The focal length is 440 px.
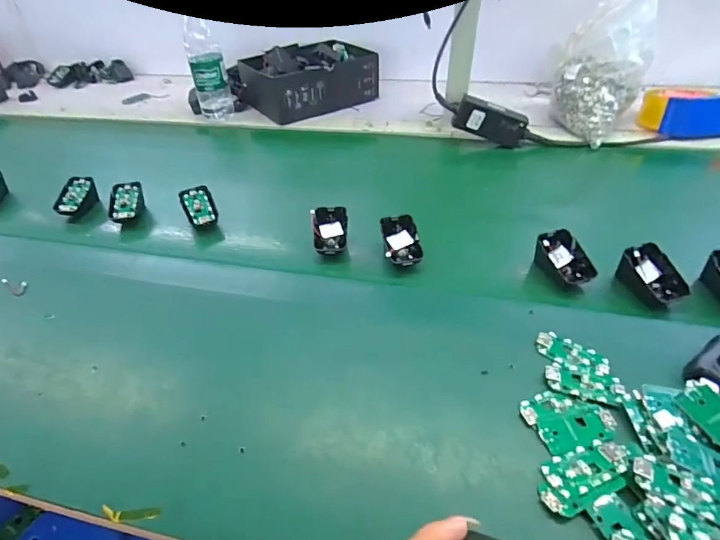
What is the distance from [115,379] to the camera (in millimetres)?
435

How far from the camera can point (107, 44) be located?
47.69 inches

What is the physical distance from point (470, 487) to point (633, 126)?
2.492 ft

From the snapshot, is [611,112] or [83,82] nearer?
[611,112]

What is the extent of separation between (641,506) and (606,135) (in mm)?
608

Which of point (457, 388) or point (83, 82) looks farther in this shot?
point (83, 82)

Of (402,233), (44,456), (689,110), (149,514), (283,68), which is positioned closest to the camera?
(149,514)

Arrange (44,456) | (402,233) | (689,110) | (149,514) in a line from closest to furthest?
(149,514) < (44,456) < (402,233) < (689,110)

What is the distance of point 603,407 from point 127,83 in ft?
4.026

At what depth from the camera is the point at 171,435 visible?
15.32 inches

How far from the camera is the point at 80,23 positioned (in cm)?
116.4

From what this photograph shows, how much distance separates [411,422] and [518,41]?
82.8 centimetres

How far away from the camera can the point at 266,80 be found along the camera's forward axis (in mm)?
833

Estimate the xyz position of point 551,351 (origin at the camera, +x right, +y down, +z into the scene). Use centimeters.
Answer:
(18.6, 8.0, 44.4)

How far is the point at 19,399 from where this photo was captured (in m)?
0.414

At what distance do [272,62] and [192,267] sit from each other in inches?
21.06

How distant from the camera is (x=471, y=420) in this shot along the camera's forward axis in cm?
40.0

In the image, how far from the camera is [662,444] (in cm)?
36.8

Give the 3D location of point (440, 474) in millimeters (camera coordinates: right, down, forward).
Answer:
(64, 168, 364)

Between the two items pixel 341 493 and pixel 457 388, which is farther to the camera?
pixel 457 388

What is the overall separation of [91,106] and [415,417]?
3.454 ft

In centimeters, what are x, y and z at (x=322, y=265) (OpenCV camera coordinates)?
(-5.0, -0.6, 56.2)

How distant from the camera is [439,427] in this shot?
1.301 ft
